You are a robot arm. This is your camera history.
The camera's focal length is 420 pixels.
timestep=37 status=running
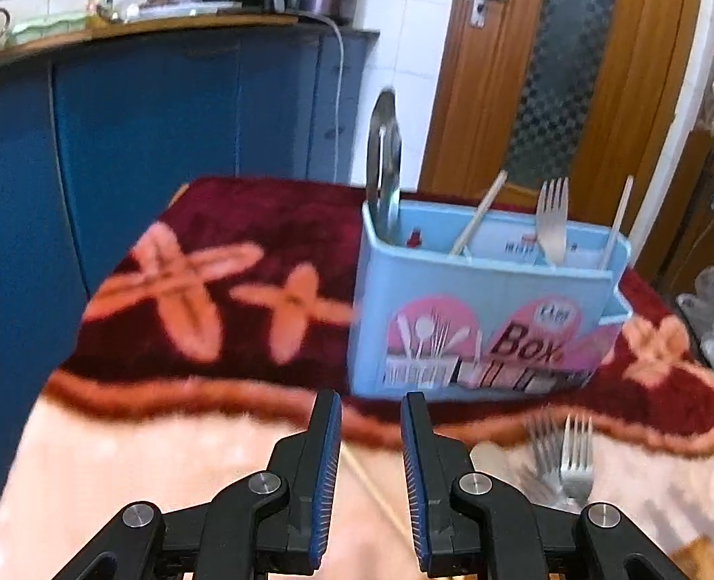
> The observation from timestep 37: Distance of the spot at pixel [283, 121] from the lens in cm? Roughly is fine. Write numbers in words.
one hundred eight centimetres
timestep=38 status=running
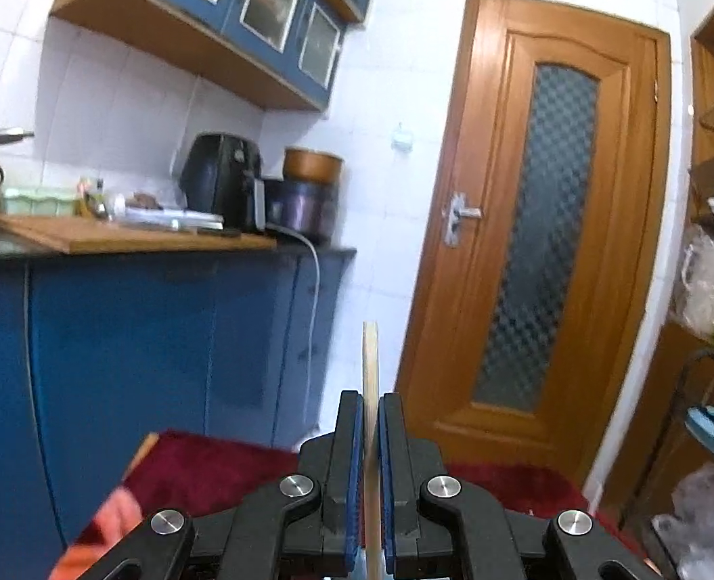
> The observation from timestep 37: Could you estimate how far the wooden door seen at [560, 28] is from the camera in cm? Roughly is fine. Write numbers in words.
one hundred seven centimetres
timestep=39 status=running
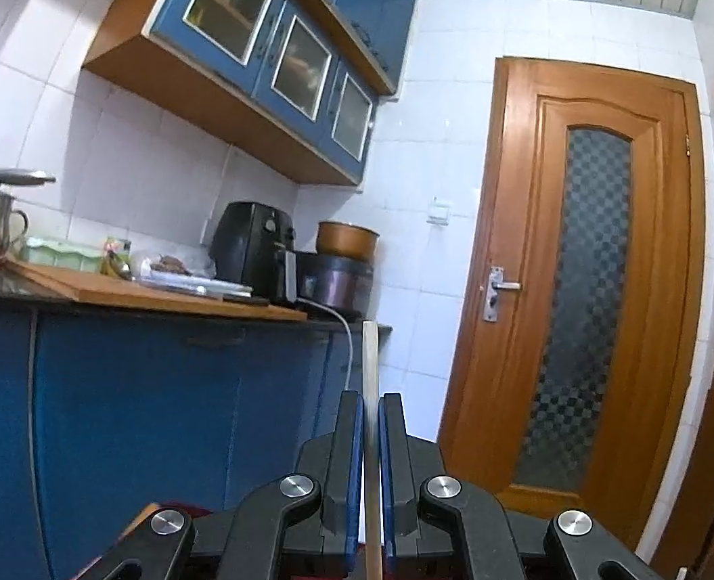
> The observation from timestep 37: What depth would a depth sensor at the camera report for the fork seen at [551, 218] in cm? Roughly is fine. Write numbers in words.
twenty-six centimetres
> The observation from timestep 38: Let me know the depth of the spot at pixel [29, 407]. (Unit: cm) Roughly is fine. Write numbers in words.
forty-eight centimetres
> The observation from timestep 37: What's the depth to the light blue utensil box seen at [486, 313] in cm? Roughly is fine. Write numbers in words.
twenty-two centimetres
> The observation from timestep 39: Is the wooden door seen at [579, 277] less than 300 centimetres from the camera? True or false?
true
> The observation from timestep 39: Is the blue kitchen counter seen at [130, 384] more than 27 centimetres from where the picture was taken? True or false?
true
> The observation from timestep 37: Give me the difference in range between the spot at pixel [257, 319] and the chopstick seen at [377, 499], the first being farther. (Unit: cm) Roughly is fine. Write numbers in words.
ten centimetres
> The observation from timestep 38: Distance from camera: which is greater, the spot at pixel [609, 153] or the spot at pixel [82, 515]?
the spot at pixel [609, 153]
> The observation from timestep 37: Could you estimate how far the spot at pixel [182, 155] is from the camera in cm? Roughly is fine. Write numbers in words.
seventy-seven centimetres
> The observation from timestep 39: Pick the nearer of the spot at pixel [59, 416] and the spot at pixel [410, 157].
the spot at pixel [59, 416]
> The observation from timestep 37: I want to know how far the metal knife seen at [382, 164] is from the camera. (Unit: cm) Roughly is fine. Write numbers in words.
twenty-three centimetres
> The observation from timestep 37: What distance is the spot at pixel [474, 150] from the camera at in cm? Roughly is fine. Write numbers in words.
one hundred forty centimetres
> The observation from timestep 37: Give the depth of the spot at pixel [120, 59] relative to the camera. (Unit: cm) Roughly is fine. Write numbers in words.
fifty-two centimetres
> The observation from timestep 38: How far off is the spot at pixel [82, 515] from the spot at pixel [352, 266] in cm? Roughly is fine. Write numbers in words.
one hundred twenty-eight centimetres
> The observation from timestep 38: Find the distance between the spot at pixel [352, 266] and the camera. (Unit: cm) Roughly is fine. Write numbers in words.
one hundred sixty-four centimetres
